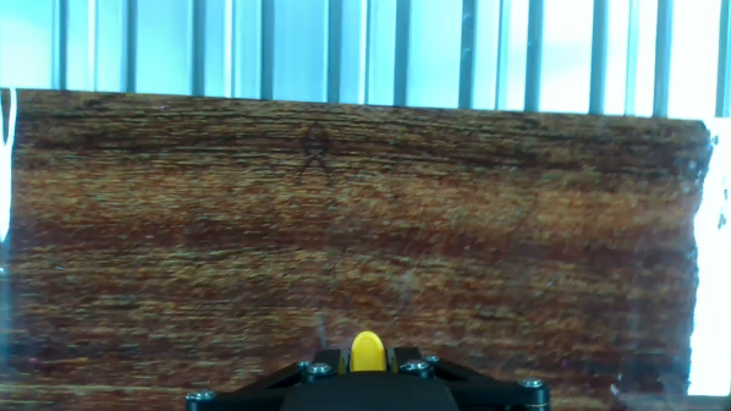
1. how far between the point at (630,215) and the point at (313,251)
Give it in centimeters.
19.1 cm
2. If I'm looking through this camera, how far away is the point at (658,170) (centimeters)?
33.2 cm
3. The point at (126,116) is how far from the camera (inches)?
12.6 in
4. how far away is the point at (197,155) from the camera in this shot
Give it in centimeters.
32.2 cm
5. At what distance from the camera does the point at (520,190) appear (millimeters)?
329 mm
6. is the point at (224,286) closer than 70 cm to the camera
Yep
